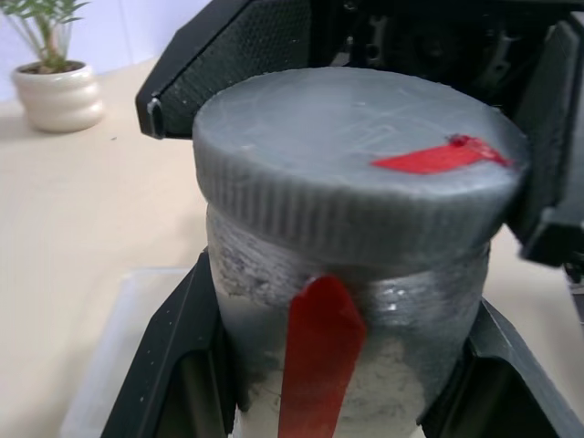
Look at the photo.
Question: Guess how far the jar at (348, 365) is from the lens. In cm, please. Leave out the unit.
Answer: 5.5

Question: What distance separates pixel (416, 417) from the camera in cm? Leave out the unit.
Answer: 6.5

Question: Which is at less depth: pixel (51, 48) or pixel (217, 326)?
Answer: pixel (217, 326)

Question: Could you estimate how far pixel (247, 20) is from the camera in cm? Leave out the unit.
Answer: 6.4

